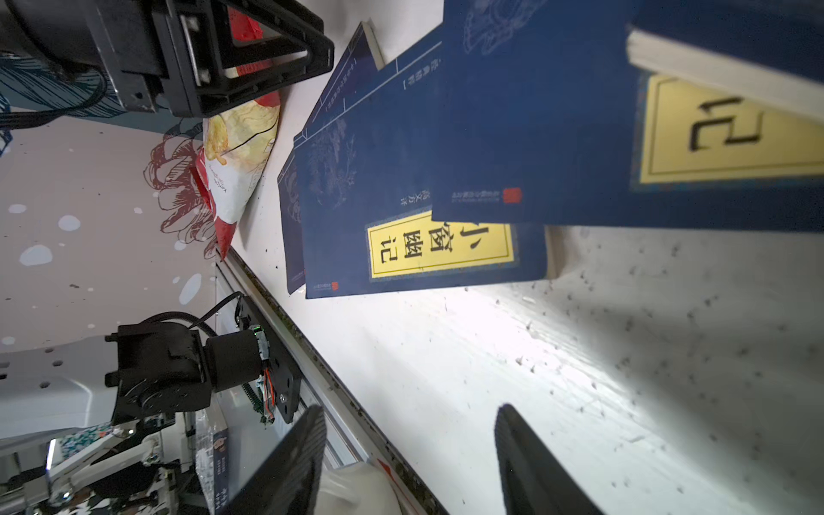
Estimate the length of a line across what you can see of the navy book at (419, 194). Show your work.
Physical size ≈ 12.4 cm
Opposite edges: (407, 51), (428, 288)
Size in the image = √((428 − 407)² + (288 − 51)²) = 238 px
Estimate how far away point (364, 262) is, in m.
0.19
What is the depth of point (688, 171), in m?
0.08
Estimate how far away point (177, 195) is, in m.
0.53
